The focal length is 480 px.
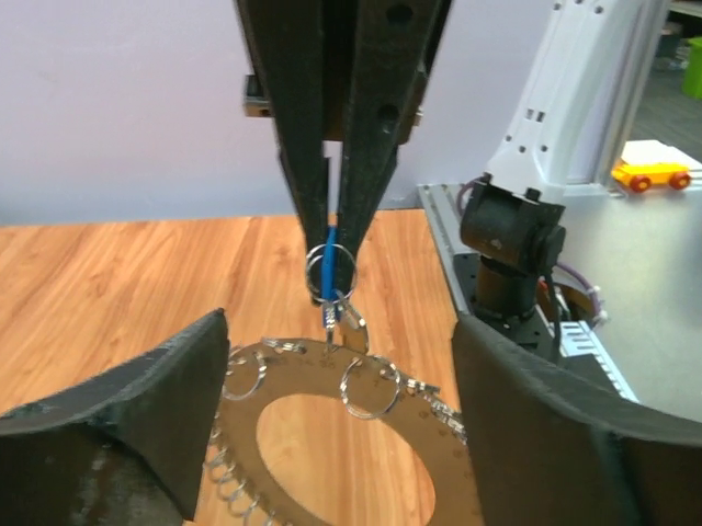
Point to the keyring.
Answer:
(449, 416)

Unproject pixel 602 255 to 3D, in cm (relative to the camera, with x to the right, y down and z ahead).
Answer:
(31.8, -0.9, 60.0)

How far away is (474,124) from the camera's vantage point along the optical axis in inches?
28.60

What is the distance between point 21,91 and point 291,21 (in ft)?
2.374

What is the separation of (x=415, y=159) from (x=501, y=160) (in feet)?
1.097

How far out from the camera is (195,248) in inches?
25.50

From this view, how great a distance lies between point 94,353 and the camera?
1.599 feet

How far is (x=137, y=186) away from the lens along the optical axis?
0.760m

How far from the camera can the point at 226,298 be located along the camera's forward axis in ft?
1.818

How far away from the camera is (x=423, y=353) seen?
47.4 cm

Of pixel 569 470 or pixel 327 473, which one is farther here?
pixel 327 473

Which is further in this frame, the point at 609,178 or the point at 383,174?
the point at 609,178

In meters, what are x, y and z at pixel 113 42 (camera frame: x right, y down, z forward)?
(-0.323, -0.301, 0.637)

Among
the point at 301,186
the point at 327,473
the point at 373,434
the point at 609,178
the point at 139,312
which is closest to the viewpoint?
the point at 301,186

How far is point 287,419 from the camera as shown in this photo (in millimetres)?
413

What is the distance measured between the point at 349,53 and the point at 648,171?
74.9 cm

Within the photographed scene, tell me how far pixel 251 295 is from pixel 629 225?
1.703 ft

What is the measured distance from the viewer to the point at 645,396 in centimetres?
42.1
